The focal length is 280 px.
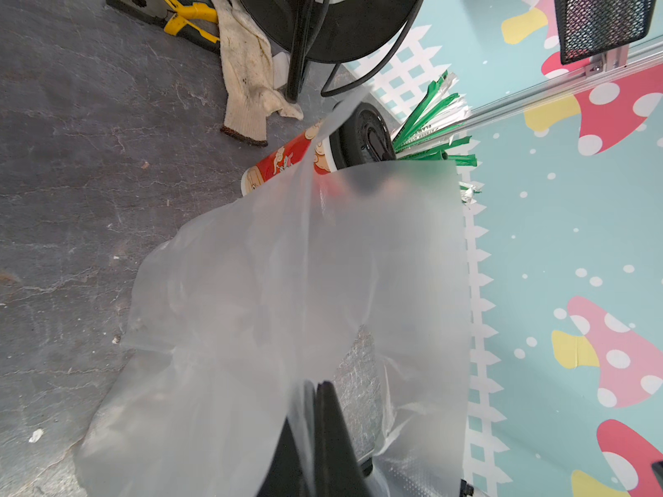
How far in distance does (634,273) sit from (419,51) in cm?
60.2

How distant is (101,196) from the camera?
233mm

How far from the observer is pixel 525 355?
680mm

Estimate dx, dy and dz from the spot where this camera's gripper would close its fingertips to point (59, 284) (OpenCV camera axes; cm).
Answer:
(-21.1, -2.1, 11.1)

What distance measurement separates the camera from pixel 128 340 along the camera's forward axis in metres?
0.240

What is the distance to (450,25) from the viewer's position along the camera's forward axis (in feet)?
1.827

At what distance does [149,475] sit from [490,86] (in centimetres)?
92.1

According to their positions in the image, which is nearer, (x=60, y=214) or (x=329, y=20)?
(x=60, y=214)

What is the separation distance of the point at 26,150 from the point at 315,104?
39.8 centimetres

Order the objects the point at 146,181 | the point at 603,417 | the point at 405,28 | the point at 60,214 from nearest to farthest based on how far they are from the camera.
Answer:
the point at 60,214, the point at 146,181, the point at 405,28, the point at 603,417

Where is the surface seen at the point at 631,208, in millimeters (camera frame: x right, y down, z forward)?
(603, -76, 604)

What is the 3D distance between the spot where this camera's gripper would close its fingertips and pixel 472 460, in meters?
0.834

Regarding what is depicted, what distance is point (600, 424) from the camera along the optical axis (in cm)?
59.3

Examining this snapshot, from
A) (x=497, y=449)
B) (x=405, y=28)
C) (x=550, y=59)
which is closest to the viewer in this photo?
(x=405, y=28)

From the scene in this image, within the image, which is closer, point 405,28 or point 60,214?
point 60,214

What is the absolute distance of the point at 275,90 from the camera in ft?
1.317

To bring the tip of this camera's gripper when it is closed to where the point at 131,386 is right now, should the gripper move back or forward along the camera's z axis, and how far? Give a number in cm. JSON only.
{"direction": "forward", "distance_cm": 13.9}

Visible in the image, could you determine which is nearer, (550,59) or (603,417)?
(603,417)

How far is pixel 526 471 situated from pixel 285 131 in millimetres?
836

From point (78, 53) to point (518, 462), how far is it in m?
0.989

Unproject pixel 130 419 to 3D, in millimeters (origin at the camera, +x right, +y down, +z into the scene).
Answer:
(-175, 139, 231)

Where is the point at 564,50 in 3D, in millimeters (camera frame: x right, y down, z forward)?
(337, -270, 423)

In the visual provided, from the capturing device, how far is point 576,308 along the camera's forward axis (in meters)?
0.636

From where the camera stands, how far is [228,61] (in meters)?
0.328

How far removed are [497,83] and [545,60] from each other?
93 mm

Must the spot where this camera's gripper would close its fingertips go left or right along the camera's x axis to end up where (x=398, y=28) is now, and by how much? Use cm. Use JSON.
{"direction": "right", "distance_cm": 8.3}

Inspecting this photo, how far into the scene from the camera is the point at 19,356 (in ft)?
0.615
